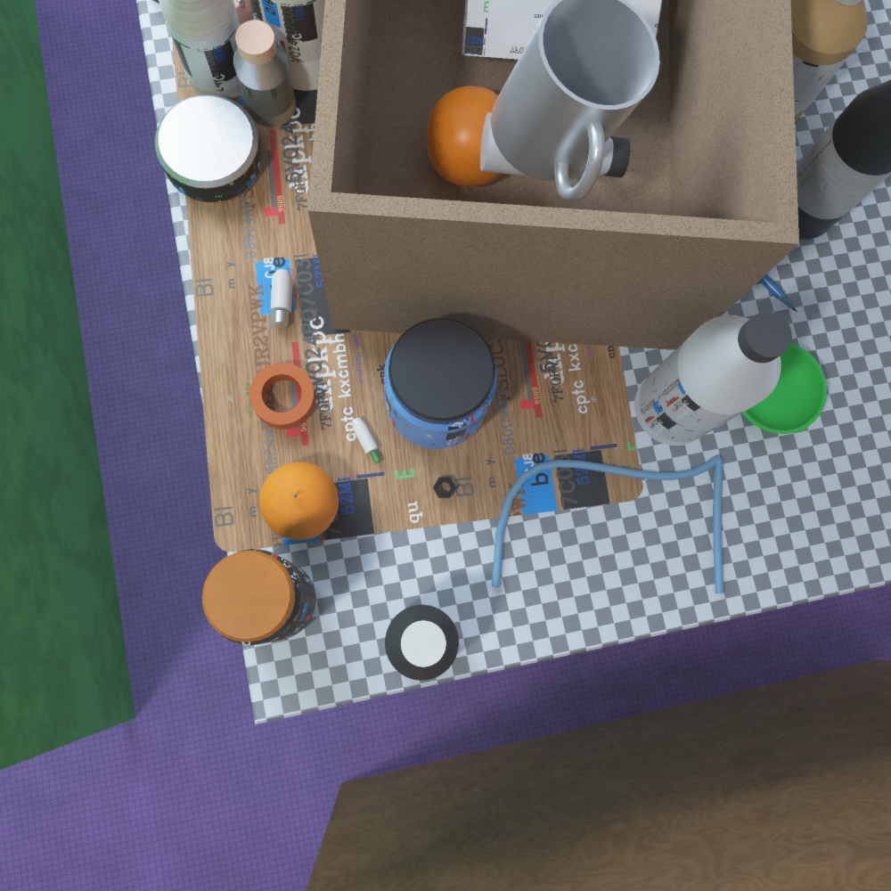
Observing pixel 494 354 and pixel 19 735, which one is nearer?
pixel 494 354

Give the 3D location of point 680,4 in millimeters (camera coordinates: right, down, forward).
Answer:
(208, -390, 781)

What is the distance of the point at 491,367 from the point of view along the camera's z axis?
64.2 centimetres

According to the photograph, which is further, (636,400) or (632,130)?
(632,130)

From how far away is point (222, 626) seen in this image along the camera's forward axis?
1.814ft

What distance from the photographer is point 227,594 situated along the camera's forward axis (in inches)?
21.93

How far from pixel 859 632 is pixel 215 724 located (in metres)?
1.058

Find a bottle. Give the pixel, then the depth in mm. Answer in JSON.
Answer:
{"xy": [713, 377], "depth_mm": 596}

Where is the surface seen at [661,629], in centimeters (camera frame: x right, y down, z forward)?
(17.4, 14.8, 71.0)

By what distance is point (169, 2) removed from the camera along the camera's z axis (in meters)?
0.671

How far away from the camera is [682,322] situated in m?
0.689

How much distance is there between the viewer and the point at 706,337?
1.976 ft

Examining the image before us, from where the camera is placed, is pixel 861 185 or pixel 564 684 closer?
pixel 861 185

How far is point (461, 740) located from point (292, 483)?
0.866 m

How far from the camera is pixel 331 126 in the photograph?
0.539m

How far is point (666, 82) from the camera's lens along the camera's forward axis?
802 millimetres

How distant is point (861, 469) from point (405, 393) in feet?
1.311

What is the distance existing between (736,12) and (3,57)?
118.5 cm
